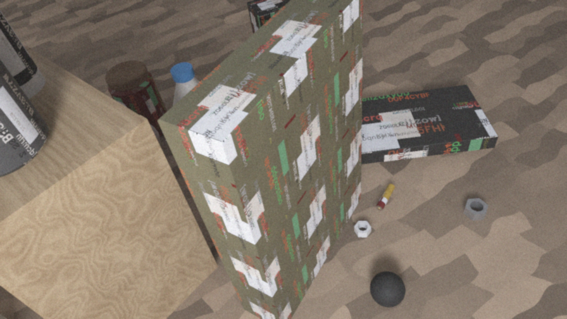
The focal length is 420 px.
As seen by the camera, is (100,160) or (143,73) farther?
(143,73)

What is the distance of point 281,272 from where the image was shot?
1.367 feet

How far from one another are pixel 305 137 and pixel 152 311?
0.285m

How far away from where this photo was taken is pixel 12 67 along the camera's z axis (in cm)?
38.9

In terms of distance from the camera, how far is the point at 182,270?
19.44 inches

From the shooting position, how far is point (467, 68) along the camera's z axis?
30.32 inches

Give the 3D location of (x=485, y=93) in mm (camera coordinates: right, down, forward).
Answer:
(347, -113, 715)

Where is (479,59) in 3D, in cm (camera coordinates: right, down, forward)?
(37.0, -18.9, 78.4)

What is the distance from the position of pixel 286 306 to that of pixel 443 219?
24.5cm

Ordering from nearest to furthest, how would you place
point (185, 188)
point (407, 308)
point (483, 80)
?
point (407, 308) → point (185, 188) → point (483, 80)

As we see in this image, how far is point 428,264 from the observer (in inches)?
20.21

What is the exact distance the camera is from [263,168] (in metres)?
0.317

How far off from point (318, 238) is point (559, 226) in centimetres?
31.1

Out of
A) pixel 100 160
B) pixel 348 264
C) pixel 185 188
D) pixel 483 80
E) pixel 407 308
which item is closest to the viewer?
pixel 100 160

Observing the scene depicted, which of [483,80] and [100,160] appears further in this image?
[483,80]

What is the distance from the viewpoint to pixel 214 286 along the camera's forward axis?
530mm

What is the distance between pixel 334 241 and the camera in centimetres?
54.5

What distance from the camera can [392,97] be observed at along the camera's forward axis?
701mm

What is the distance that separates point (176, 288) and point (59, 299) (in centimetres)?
15.1

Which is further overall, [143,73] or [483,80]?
[483,80]

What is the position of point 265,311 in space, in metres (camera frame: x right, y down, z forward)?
(-0.020, 0.169, 0.462)

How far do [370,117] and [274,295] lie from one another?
0.360 metres

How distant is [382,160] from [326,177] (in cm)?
22.0
